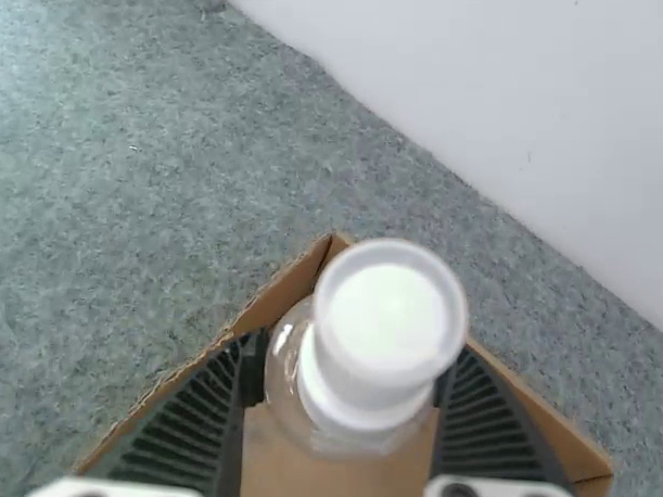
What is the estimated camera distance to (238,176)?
298mm

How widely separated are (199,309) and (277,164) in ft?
0.350

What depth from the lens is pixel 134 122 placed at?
300 mm

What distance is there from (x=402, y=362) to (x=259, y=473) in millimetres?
183

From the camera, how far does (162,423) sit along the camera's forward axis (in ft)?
0.298

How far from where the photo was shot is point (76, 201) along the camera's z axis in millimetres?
268

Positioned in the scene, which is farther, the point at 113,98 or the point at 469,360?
the point at 113,98

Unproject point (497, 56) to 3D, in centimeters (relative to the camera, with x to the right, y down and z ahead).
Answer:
(9.5, -10.9, 27.8)

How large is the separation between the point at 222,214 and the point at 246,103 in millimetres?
88

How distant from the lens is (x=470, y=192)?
336 mm

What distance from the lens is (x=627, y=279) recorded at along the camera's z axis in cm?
32.4

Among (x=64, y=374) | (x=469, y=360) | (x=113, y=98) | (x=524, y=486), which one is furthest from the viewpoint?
(x=113, y=98)

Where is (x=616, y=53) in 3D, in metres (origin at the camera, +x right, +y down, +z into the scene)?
(0.145, -0.099, 0.246)

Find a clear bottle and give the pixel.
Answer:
(382, 343)

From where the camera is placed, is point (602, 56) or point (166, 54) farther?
point (166, 54)

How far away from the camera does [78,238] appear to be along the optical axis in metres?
0.258

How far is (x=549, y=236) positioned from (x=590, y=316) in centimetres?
6.0

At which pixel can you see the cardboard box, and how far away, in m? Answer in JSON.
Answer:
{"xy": [296, 282], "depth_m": 0.247}

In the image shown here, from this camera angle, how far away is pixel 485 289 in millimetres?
303
